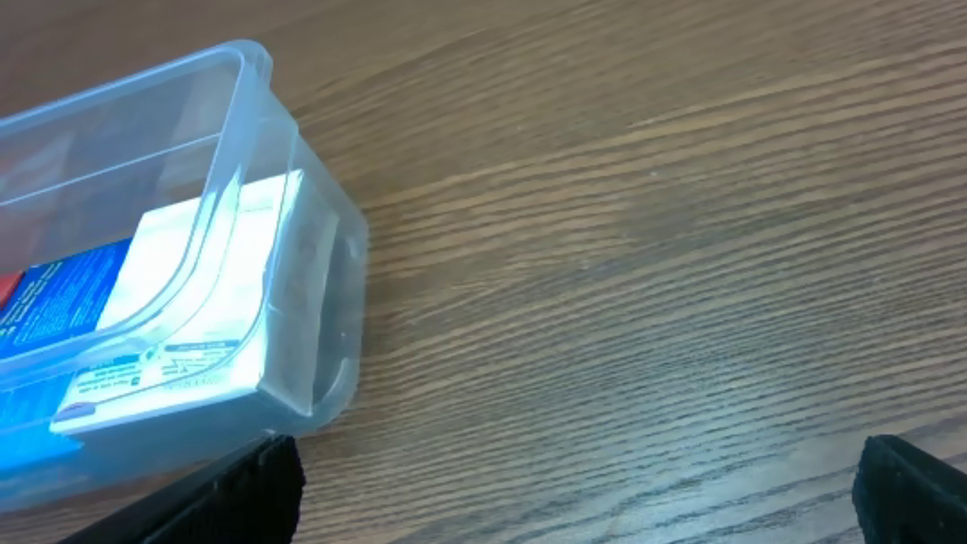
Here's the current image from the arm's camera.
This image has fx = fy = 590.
Do you need to move left to be aligned with the container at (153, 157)? (Y/N)

Y.

how far do I still have to push forward to be even with the container
Report lengths in meters. Number only.

0.182

The container: how far above or below the gripper axis, as the wrist camera sees it? Report lengths in meters.

up 0.003

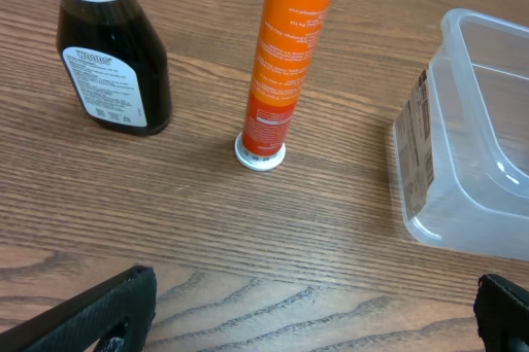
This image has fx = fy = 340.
Do you need to move left to be aligned with the dark bottle? (Y/N)

Y.

how far do I still have to push forward to be even with the dark bottle
Report lengths in meters. Number only.

0.095

The dark bottle: how far above or below the gripper axis, as the wrist camera sees it? Report lengths in meters.

up 0.054

